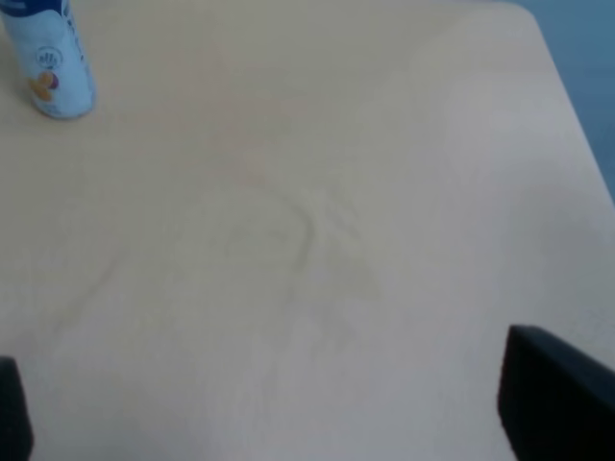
[request] Is the spot at pixel 455,376 nearer the camera than the spot at pixel 156,156, or is it the reverse?
[reply] the spot at pixel 455,376
[request] Which one's further back, the spot at pixel 123,428 or the bottle seen at 48,58?
[reply] the bottle seen at 48,58
[request] Okay, the spot at pixel 17,115 versus the spot at pixel 256,274: which one's closer to the camera?
[reply] the spot at pixel 256,274
[request] Which one is closer to the lens, the spot at pixel 405,398 or the spot at pixel 281,204, in this image?
[reply] the spot at pixel 405,398
[request] How far does the bottle seen at 48,58 sit from the spot at pixel 17,115? Round it.
[reply] 3in
